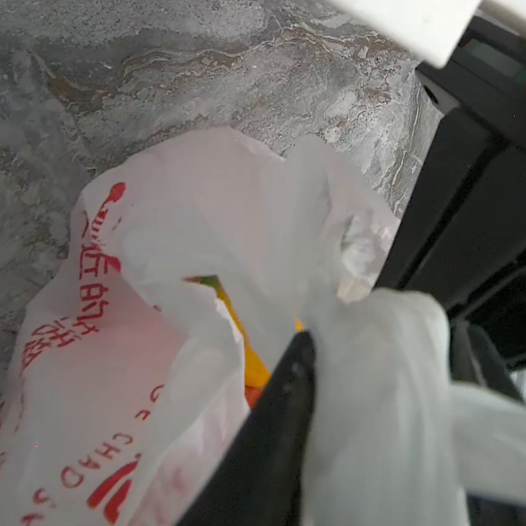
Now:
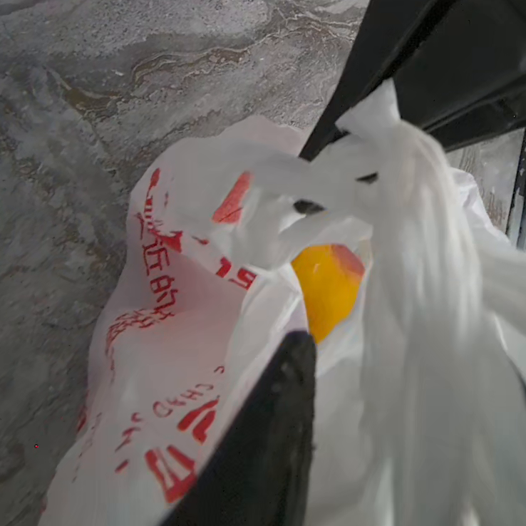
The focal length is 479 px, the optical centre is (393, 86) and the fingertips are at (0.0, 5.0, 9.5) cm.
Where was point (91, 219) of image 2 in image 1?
[65, 220]
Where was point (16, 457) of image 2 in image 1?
out of view
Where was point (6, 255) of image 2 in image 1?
out of view
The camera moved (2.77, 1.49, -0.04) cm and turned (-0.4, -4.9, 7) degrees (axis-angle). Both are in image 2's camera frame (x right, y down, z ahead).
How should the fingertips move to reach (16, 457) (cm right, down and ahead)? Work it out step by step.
Same point in image 1: out of view, so can't triangulate
Depth by eye: about 22.6 cm
Right of the camera: about -17.8 cm
Down from the camera: about 16.4 cm
From the fingertips = (right, down, depth) - fingertips = (-17.8, 16.4, 22.6) - (0.0, 5.0, 9.5) = (-17.8, 11.4, 13.1) cm
If I closed now, would that point be between the fingertips? no
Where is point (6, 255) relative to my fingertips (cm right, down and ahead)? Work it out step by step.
Same point in image 1: out of view, so can't triangulate
Depth by eye: about 25.4 cm
Right of the camera: about -20.5 cm
Down from the camera: about 8.4 cm
From the fingertips = (right, down, depth) - fingertips = (-20.5, 8.4, 25.4) - (0.0, 5.0, 9.5) = (-20.5, 3.4, 15.9) cm
If I closed now, would that point be between the fingertips? no
